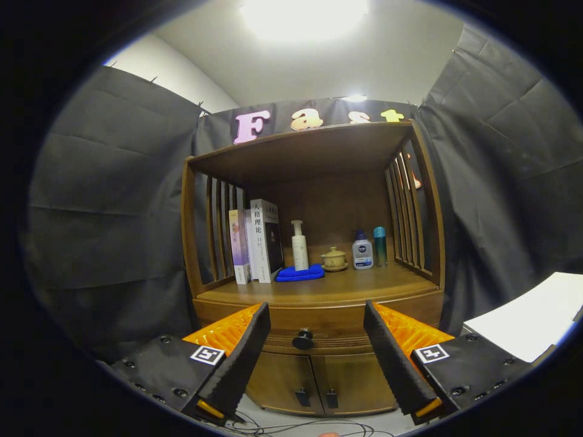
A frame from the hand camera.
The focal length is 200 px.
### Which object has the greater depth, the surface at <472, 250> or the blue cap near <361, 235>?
The surface at <472, 250>.

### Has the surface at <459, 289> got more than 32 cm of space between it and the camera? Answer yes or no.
Yes.

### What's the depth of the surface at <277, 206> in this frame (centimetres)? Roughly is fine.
About 75 cm.

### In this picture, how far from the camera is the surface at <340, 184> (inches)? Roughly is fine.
About 27 in.

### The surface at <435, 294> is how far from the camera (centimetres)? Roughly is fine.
About 27 cm.

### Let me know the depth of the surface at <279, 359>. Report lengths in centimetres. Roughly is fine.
About 34 cm.

